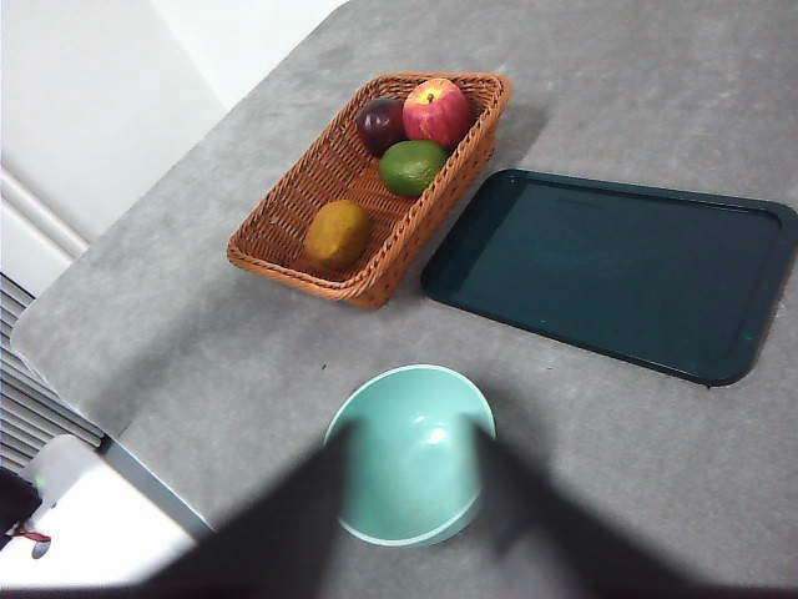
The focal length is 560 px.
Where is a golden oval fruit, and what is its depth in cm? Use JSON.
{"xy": [338, 232], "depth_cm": 53.1}
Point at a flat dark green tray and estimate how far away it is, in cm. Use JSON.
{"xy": [611, 267], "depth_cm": 44.7}
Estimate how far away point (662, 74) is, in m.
0.570
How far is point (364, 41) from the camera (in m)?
0.865
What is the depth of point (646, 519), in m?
0.334
